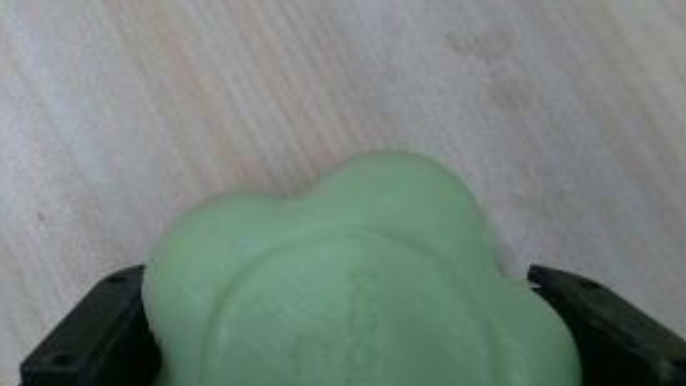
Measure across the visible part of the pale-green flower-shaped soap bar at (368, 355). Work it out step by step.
True size ≈ 5.3 cm
Opposite edges: (162, 355), (573, 355)
Size in pixels = 573 - 162 = 411 px
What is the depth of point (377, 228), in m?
0.066
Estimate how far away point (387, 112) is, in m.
0.107
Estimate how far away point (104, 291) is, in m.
0.082
